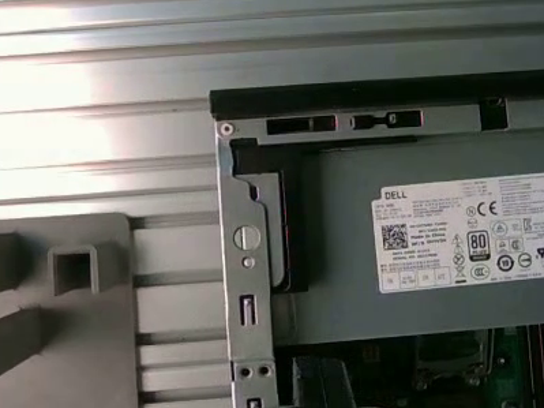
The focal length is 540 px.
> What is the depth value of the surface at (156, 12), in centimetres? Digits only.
38
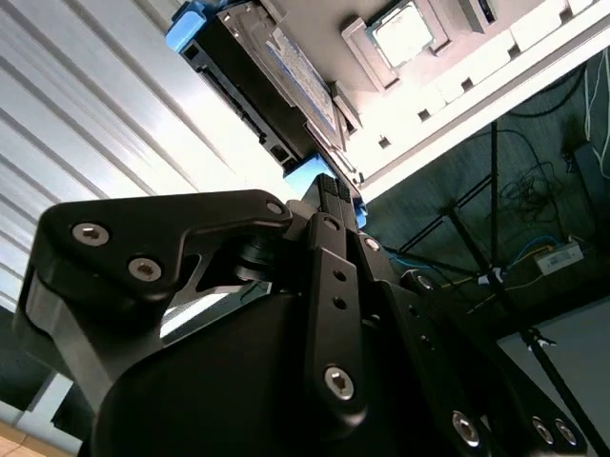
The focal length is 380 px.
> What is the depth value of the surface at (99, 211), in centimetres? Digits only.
8
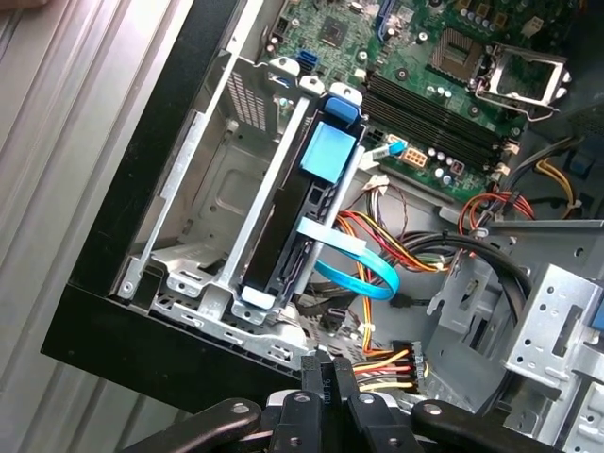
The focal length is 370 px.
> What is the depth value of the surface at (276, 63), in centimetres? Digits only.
19
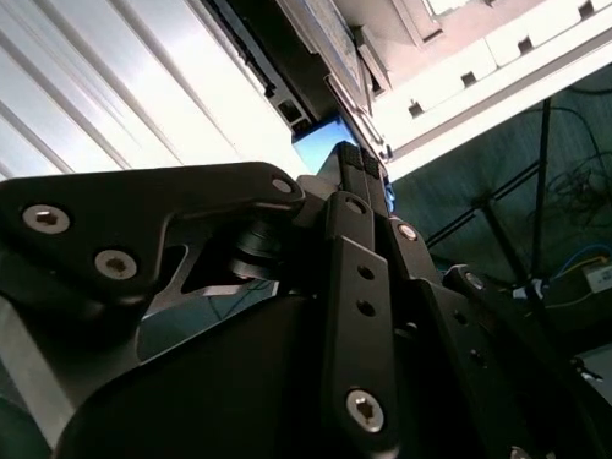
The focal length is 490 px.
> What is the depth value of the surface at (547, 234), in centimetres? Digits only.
138
